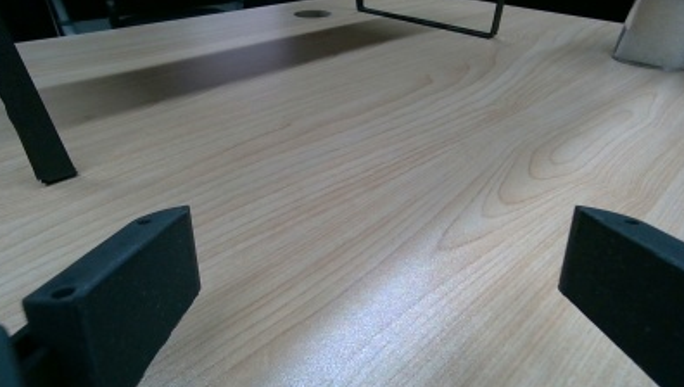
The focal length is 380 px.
Tell me the distance from the viewpoint to the tumbler @ x=660, y=28.
around 45.4 centimetres
From where this photo was taken, how far away is the point at x=125, y=14?
around 144.3 centimetres
Estimate depth: the point at x=367, y=30.
around 60.6 centimetres
which of the point at x=76, y=80 and the point at x=254, y=251 does the camera see from farther away
the point at x=76, y=80
Distance, the tumbler @ x=660, y=28 to the point at x=254, y=251?
around 55.0 centimetres
Given the point at x=546, y=253 and the point at x=137, y=263, return the one closer to the camera.
the point at x=137, y=263
